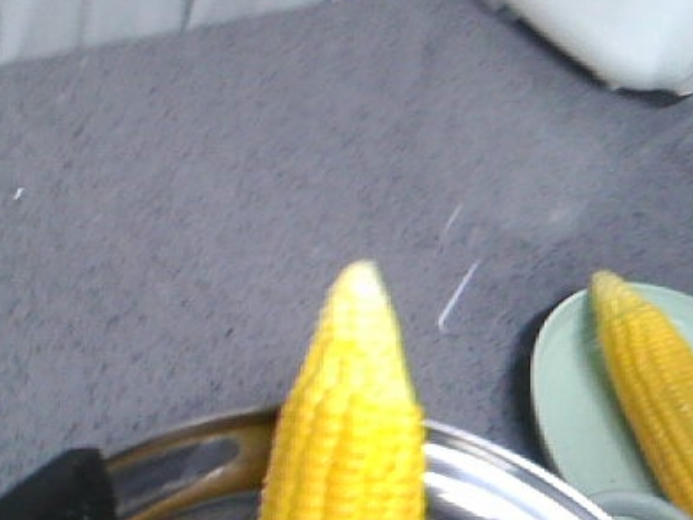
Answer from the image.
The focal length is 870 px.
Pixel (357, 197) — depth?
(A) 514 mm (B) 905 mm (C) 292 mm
A
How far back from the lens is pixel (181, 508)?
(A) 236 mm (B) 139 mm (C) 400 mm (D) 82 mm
A
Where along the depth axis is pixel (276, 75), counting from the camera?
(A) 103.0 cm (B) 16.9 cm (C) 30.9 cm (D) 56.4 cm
D
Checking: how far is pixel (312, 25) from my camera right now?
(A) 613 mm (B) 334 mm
A
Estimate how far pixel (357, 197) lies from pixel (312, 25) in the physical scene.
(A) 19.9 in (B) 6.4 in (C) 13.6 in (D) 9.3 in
B
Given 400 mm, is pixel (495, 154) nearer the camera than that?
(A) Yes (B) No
B
